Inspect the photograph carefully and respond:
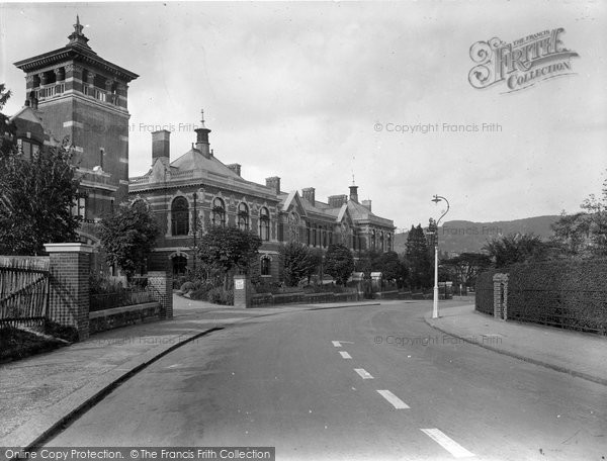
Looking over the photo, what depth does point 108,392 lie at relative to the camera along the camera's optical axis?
26.1ft

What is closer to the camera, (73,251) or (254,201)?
(73,251)

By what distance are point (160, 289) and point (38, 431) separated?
15.9 metres

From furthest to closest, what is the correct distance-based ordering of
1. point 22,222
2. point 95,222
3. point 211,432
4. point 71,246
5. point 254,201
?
point 254,201 > point 95,222 > point 22,222 > point 71,246 > point 211,432

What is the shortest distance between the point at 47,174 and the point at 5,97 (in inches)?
102

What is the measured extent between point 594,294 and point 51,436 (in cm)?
1474

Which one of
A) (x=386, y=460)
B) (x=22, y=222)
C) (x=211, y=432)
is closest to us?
(x=386, y=460)

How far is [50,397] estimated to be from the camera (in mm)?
7254

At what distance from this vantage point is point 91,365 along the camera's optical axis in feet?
33.0

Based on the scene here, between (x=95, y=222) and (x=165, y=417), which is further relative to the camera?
(x=95, y=222)

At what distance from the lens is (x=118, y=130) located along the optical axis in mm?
41875

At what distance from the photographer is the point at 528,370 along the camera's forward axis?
10.2 meters

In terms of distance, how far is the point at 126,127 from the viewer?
1684 inches

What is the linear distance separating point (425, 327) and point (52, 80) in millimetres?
33054

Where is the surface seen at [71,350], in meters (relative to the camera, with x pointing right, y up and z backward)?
(-5.02, -2.59, -11.88)

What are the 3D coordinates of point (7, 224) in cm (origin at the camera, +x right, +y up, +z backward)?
(-947, 18, -1758)

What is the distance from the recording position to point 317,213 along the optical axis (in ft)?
226

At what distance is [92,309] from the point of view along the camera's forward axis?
15305 millimetres

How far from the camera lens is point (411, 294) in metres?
67.4

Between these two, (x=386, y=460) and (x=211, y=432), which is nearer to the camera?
(x=386, y=460)

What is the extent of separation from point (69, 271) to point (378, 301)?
138 ft

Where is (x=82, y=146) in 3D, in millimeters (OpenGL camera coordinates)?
(-15664, 5986, -38906)

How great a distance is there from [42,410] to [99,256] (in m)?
30.3
